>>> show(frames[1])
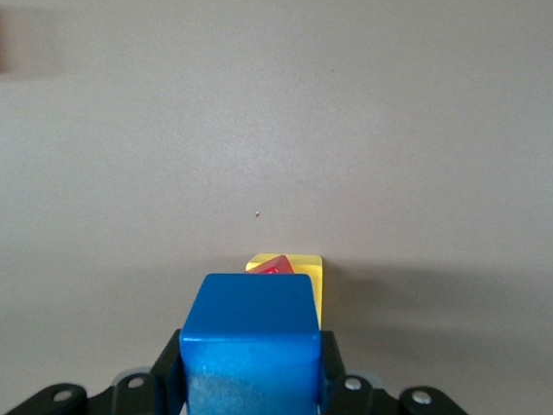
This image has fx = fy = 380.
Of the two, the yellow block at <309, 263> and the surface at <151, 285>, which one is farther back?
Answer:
the surface at <151, 285>
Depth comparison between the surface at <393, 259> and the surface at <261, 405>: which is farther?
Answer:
the surface at <393, 259>
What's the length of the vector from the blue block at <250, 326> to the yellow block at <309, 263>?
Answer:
119 mm
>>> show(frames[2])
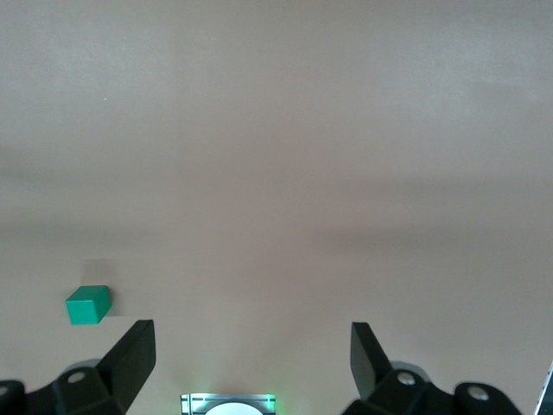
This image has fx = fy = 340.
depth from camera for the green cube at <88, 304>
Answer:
566 mm
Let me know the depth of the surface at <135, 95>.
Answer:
514 mm
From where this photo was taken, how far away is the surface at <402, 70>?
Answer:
517 mm
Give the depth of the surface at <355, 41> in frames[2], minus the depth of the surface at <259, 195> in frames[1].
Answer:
215 mm
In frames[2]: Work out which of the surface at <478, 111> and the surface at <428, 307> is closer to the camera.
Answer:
the surface at <478, 111>
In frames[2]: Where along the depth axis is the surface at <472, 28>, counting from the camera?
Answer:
502 mm
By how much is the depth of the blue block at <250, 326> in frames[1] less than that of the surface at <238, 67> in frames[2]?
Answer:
365 mm
